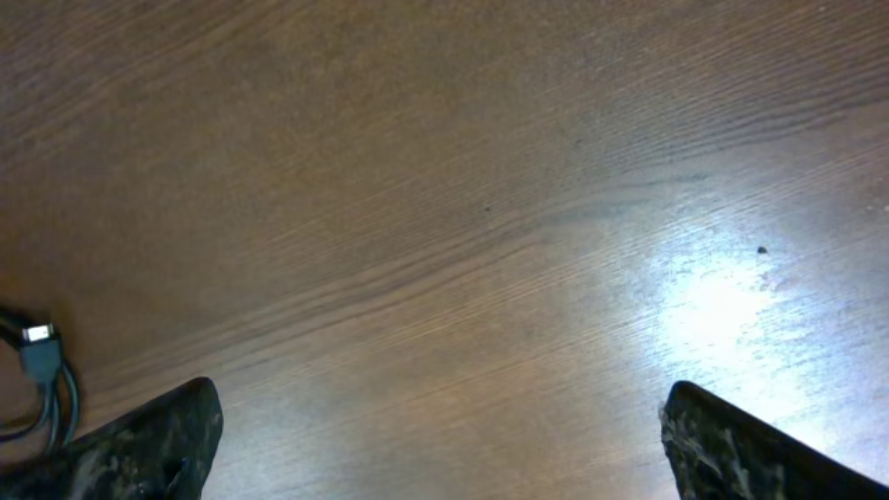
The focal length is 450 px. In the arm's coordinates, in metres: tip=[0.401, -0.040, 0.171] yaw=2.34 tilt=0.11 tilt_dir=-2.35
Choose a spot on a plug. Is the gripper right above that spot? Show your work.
Plug: pixel (42, 346)
Spot straight below the gripper: (443, 211)
Error right in the picture: about -0.266 m
Error up in the picture: about -0.095 m
Picture right, in the arm's axes = (cos(yaw), sin(yaw)) = (cos(2.34), sin(2.34)) = (-0.696, 0.718)
Picture up, in the arm's axes = (-sin(yaw), cos(yaw)) = (-0.718, -0.696)
Move = error right * picture right + error up * picture up = -0.266 * (-0.696, 0.718) + (-0.095) * (-0.718, -0.696) = (0.253, -0.125) m
New position = tip + move = (0.401, -0.040) + (0.253, -0.125) = (0.654, -0.165) m
Distance to move = sqrt(0.253^2 + (-0.125)^2) = 0.282 m
Lined up (within 0.02 m)? 0.282 >= 0.02, so no
